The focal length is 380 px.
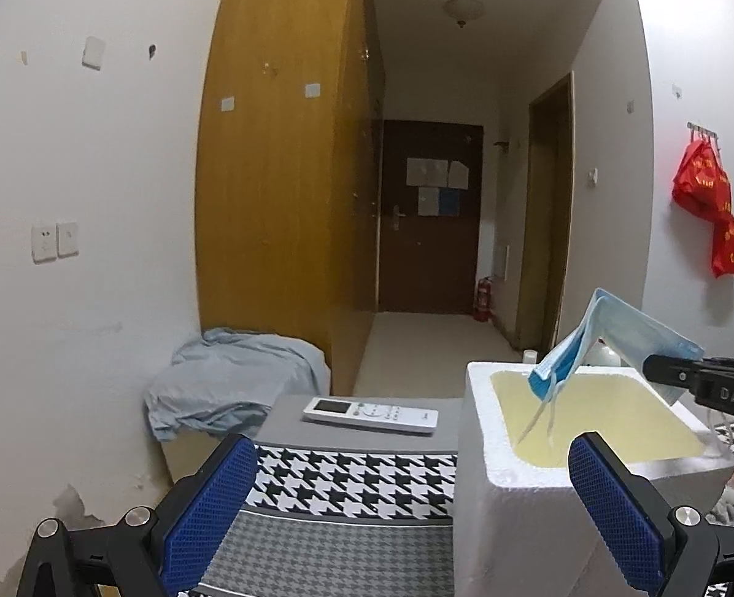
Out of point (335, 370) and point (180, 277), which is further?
point (335, 370)

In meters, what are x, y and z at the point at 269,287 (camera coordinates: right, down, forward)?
(-0.395, -0.048, 1.493)

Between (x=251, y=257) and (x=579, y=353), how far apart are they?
55.50 inches

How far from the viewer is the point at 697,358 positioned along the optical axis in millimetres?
171

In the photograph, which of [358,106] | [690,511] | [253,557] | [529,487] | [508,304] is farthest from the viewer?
[508,304]

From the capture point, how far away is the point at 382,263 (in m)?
3.99

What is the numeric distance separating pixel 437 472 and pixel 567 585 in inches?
9.63

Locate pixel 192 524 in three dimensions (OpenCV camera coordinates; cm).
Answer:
(-4.2, 5.1, 7.0)

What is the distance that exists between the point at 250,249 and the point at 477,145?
9.946 ft

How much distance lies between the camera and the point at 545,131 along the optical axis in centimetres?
248.6

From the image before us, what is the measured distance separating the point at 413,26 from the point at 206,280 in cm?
245.2

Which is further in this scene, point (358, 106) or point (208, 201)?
point (358, 106)

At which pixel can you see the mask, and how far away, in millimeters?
(626, 330), 216 millimeters

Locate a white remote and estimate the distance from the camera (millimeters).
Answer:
[372, 414], 519 millimeters

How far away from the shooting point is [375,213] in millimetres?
3633

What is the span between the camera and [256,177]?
4.585 feet

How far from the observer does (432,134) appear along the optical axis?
3.65 meters

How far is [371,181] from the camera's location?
2954mm

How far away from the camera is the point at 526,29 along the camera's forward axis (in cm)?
212.7
